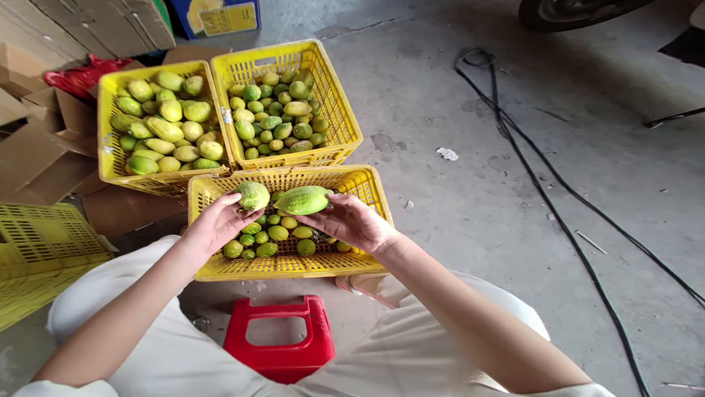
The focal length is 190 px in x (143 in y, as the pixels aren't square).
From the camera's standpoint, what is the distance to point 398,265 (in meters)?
0.267

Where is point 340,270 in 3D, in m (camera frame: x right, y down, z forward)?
(-0.027, 0.220, 0.450)

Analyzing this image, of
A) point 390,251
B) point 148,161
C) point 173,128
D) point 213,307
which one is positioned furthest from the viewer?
point 213,307

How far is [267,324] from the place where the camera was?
56.3 centimetres

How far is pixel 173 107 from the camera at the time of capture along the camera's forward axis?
1.281 ft

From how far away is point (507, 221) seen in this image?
99.5 centimetres

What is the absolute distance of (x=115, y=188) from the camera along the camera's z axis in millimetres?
466

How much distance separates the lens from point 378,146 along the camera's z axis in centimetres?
87.2

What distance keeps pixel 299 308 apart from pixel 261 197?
0.543 meters

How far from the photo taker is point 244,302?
0.532 meters

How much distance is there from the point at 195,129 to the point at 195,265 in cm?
52.9

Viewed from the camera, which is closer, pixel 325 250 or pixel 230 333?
pixel 230 333

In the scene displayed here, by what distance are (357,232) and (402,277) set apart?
0.084 metres

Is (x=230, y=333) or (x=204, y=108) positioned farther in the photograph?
(x=204, y=108)

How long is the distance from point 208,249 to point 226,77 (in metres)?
0.756

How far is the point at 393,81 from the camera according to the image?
990 millimetres

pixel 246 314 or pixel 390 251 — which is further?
pixel 246 314

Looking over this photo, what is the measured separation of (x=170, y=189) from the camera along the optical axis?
469mm

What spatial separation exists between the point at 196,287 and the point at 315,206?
0.686 metres

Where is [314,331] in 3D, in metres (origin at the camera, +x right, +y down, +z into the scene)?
(-0.086, 0.441, 0.456)

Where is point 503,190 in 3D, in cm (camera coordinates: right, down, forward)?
(53.0, -3.7, 102.7)

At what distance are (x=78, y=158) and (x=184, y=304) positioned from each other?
0.804m

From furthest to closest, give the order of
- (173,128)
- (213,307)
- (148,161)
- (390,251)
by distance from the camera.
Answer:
(213,307) → (173,128) → (148,161) → (390,251)
